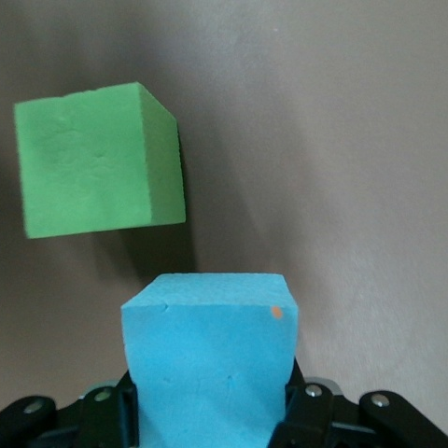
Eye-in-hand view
Q: For the light blue block @ column 209, row 338, the stationary target, which direction must the green block @ column 100, row 149 be moved horizontally in the image?
A: right
Q: If the light blue block @ column 209, row 338 were slid to the green block @ column 100, row 149, which way would it move in the image, down or up?
A: up
Q: Is the green block @ column 100, row 149 less than 40 mm in width?
A: No
